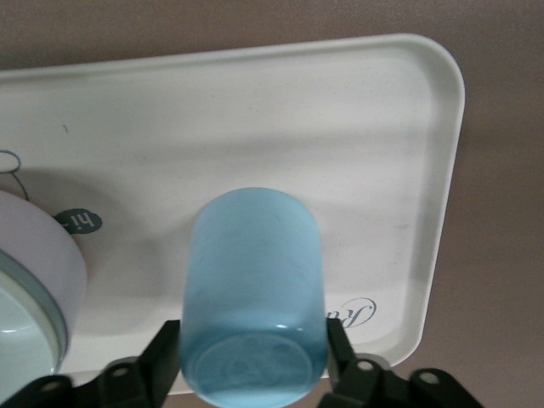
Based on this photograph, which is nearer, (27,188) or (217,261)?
(217,261)

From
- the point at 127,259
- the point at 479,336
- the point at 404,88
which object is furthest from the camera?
the point at 479,336

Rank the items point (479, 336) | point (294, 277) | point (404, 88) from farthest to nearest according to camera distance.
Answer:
1. point (479, 336)
2. point (404, 88)
3. point (294, 277)

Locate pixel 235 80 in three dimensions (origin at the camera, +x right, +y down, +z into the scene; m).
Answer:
(-0.018, -0.058, 0.151)

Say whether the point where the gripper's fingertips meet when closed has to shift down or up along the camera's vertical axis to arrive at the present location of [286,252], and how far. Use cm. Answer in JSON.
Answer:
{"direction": "up", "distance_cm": 4.3}

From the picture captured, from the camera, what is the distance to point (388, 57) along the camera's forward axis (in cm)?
14.9

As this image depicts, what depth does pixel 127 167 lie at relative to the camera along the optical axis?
0.17 metres

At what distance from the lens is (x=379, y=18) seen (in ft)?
0.47

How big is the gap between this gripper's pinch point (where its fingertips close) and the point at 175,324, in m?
0.04

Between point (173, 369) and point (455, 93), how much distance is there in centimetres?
18.2

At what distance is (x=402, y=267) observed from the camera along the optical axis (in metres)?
0.21

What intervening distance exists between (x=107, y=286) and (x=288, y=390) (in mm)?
132

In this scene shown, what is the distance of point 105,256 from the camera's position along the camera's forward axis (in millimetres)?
191

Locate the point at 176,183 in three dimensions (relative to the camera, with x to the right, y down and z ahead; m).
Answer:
(-0.052, -0.013, 0.173)

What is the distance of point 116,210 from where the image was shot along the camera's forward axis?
0.18 metres

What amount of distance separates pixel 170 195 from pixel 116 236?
4.2 centimetres

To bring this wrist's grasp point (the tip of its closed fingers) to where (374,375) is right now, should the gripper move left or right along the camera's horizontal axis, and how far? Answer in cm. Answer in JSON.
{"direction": "right", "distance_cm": 4.3}

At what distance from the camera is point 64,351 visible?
0.497 ft

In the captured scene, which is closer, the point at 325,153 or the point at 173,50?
the point at 173,50

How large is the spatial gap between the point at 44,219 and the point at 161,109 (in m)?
0.08

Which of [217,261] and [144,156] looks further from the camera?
[144,156]

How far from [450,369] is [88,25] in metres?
0.33

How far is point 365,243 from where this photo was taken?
0.648 feet

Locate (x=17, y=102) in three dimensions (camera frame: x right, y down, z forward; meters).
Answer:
(-0.118, -0.048, 0.149)

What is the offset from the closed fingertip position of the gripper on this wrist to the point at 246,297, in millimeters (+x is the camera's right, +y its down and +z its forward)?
(0, -29, -42)

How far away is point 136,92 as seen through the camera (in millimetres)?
151

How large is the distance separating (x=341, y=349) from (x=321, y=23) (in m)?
0.14
